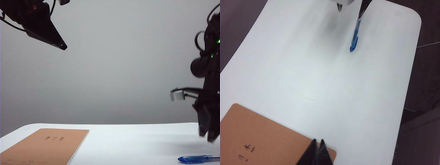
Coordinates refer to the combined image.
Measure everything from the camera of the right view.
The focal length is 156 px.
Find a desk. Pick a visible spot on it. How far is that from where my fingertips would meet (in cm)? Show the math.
Where the fingertips would meet: pixel (317, 145), depth ≈ 9.5 cm
Desk: pixel (322, 79), depth ≈ 38.6 cm
Forward = object depth - fingertip depth = 38.6 - 9.5 = 29.1 cm
Right of the fingertips ≈ -1.5 cm
Down from the fingertips ≈ -4.7 cm
Straight-line distance = √(forward² + right² + down²) = √(29.1² + (-1.5)² + (-4.7)²) = 29.5 cm
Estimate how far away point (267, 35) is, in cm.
42.5
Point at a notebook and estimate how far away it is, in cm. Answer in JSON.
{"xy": [261, 138], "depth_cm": 33.0}
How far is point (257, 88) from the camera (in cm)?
37.1
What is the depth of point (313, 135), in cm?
33.7
